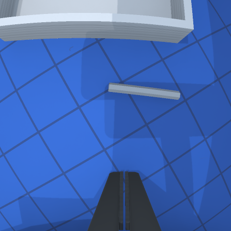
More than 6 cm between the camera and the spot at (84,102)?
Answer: yes
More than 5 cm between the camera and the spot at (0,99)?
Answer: yes
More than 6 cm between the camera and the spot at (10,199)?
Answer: yes
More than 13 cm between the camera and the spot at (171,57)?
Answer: no
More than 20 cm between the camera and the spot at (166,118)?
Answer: no
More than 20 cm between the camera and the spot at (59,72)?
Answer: no
